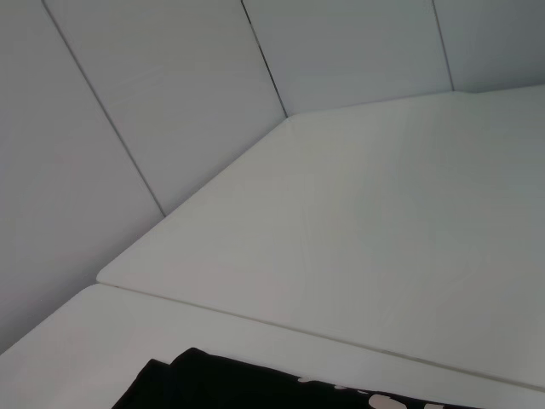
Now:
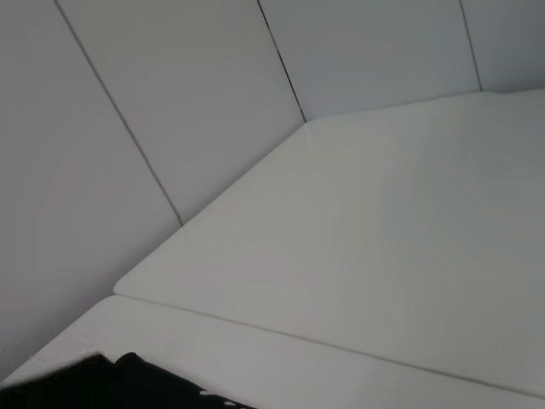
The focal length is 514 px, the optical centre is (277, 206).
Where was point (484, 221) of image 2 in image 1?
[445, 215]
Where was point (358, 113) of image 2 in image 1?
[337, 110]
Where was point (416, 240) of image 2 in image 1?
[383, 232]
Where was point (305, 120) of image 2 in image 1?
[286, 115]
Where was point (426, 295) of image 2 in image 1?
[388, 283]
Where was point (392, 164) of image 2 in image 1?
[365, 160]
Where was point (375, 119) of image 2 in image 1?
[353, 116]
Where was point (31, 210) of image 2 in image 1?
[16, 200]
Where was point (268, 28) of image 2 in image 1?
[251, 25]
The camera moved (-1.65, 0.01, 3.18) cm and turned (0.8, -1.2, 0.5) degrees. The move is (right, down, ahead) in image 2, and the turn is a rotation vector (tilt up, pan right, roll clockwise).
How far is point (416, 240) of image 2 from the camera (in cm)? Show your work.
Same point in image 1: (383, 232)
Lens distortion: small
Without the rotation = (383, 232) rotated by (-0.8, 1.2, -0.5) degrees = (395, 238)
Shift in x = 395 - 416 = -21 px
Pixels from centre = 395 - 277 = 118 px
Depth = (focal length * move right - pixels from centre * move ahead) / shift = (514 * (-1.65) - 118 * 3.18) / (-21) = (-848.1 - 375.24) / (-21) = -1223.34 / (-21) = 58.3 cm
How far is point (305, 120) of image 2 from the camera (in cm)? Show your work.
Same point in image 1: (286, 115)
Lens distortion: small
Without the rotation = (286, 115) rotated by (-0.8, 1.2, -0.5) degrees = (296, 122)
Shift in x = 296 - 305 = -9 px, too small to triangulate
Depth: about 112.3 cm
